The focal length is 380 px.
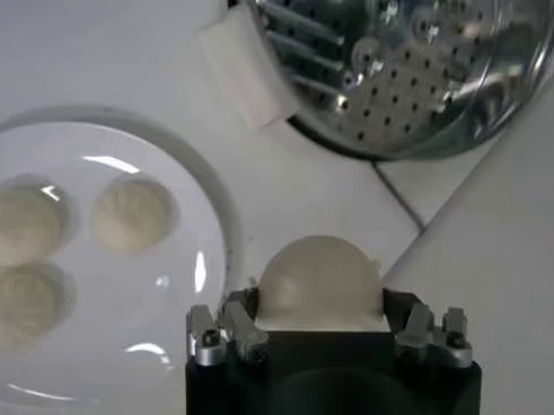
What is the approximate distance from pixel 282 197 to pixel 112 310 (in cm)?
24.8

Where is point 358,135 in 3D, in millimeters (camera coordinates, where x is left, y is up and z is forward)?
(-81, 71, 365)

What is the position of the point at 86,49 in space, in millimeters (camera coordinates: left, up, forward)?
(208, 173, 424)

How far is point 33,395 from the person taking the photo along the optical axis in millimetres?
437

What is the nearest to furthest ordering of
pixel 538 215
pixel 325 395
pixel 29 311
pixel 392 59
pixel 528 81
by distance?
pixel 325 395 < pixel 528 81 < pixel 392 59 < pixel 29 311 < pixel 538 215

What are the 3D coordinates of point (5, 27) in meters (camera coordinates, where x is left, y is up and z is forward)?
(0.277, 0.184, 0.403)

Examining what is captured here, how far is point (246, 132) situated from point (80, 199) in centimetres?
20.5

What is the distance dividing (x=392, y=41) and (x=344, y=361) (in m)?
0.321

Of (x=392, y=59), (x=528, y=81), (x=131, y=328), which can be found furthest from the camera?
(x=131, y=328)

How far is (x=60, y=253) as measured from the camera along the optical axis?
0.433 metres

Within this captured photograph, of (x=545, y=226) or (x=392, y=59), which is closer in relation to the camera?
(x=392, y=59)

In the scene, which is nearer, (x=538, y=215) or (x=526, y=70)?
(x=526, y=70)

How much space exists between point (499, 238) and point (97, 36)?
58.2 cm

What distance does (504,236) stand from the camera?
1.728 feet

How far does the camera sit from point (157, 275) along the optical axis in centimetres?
46.2

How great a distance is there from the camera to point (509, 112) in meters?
0.318

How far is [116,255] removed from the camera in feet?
1.473

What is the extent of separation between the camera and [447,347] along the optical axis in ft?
0.486

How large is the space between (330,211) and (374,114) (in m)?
0.185

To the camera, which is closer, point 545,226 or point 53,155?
point 53,155

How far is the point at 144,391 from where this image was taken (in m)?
0.472

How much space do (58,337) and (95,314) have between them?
0.148 feet

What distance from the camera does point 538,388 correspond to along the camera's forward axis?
22.39 inches
